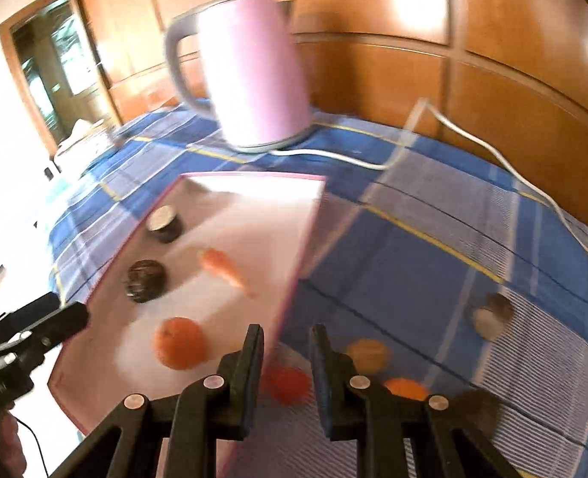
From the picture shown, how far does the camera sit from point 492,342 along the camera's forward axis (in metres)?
0.158

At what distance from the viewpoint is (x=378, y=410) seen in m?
0.059

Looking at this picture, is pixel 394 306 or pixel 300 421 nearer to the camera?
pixel 300 421

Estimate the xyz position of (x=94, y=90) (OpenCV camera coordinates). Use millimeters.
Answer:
(-3024, -2407, 2698)

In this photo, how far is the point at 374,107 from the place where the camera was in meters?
0.406

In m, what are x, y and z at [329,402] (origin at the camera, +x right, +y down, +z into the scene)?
(0.011, 0.048, 0.067)

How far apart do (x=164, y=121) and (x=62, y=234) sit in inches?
17.16

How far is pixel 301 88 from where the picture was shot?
0.330m

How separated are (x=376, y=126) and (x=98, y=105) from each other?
4.523 meters

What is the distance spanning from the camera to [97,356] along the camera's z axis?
178mm

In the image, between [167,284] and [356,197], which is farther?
[356,197]

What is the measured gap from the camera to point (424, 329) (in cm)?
17.7

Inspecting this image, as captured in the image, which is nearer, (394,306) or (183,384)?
(183,384)

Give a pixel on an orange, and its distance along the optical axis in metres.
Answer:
(180, 343), 0.151 metres

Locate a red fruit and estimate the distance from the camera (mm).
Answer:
(287, 385), 147 mm

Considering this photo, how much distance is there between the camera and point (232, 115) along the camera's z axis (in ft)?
1.115

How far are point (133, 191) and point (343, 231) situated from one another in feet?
1.144

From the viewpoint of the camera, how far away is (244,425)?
0.058 metres

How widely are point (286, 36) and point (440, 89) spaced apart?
0.238 meters
